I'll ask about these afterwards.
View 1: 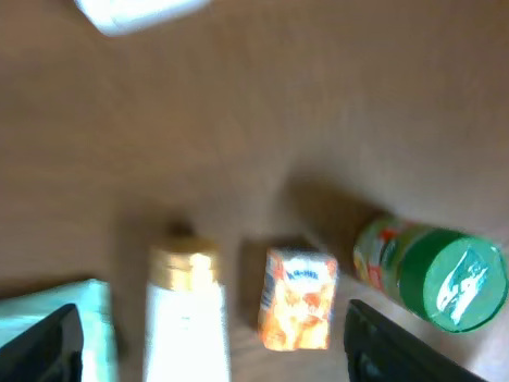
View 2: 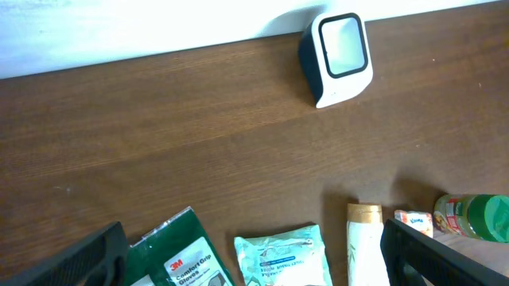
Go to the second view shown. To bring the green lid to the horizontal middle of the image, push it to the left.
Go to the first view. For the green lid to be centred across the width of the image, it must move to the left.
